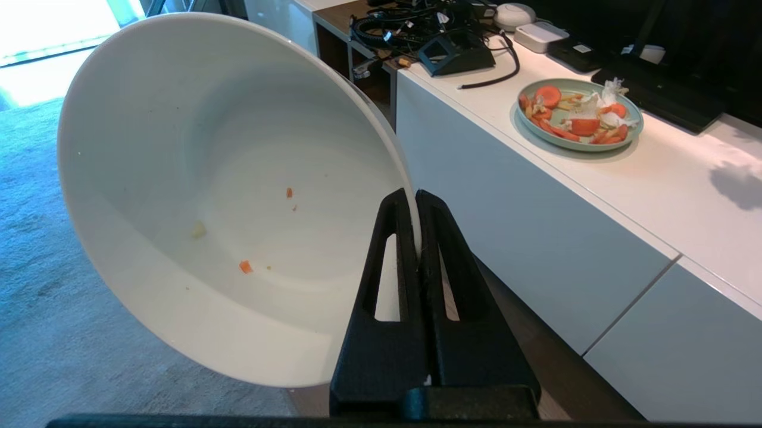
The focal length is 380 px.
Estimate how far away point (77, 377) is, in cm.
77.3
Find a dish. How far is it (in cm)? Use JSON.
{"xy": [583, 117], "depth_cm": 62.5}
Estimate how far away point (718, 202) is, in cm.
52.3
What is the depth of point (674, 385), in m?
0.537
